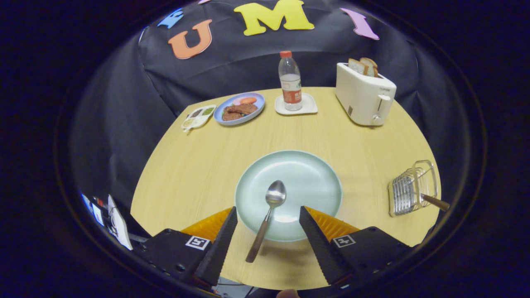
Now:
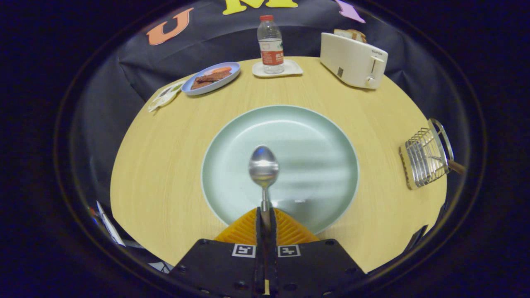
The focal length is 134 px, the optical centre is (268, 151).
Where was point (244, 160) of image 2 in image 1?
[264, 189]
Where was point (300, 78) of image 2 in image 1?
[314, 117]
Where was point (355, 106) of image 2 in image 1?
[357, 146]
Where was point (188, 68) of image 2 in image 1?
[215, 90]
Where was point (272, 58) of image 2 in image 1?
[292, 97]
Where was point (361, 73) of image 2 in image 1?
[368, 112]
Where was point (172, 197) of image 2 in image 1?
[206, 208]
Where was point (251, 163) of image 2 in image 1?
[267, 192]
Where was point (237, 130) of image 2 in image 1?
[261, 167]
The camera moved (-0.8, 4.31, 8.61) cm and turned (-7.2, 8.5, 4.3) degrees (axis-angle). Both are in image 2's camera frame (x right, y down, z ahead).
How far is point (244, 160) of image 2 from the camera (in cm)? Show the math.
In image 1: (264, 189)
Lens distortion: too large to triangulate
Depth by eye ≈ 18.6 cm
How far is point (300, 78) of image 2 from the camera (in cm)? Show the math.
In image 1: (314, 117)
Lens distortion: too large to triangulate
Depth by eye ≈ 30.1 cm
